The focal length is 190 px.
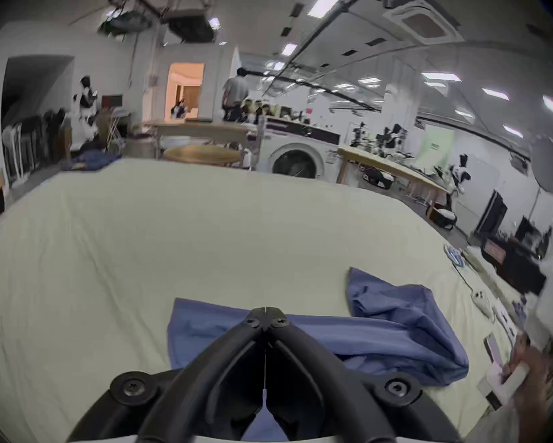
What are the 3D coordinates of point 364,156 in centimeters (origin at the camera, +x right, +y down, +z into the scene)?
(73.2, -53.2, 141.2)

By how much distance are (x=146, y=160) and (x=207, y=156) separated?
0.742 metres

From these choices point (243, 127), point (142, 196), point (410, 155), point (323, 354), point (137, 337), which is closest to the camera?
point (323, 354)

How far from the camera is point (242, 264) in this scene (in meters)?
0.351

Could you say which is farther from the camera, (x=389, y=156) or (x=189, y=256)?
(x=389, y=156)

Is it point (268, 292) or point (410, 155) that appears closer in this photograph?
point (268, 292)

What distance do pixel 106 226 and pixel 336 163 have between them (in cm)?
148.0

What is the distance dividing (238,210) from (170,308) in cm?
34.4

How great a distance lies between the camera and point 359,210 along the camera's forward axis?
756mm

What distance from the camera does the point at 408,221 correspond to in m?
0.826

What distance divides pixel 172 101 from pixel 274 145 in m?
5.876

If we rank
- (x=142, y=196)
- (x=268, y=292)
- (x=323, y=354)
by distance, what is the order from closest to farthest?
(x=323, y=354) < (x=268, y=292) < (x=142, y=196)

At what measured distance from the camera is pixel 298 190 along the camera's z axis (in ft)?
2.591

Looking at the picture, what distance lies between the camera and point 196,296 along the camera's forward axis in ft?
0.860

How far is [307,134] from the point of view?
1.262m

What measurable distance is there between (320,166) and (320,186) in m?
0.572

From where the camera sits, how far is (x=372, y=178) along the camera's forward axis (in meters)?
3.886

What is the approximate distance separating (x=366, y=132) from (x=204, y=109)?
5.423 m

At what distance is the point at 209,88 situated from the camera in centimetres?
461.1

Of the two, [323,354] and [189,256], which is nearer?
[323,354]

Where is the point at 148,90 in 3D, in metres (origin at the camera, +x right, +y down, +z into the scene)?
(-3.630, -3.863, 3.801)

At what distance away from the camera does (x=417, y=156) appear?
13.692 feet

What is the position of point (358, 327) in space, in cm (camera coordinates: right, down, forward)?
(12.9, 16.1, 24.6)
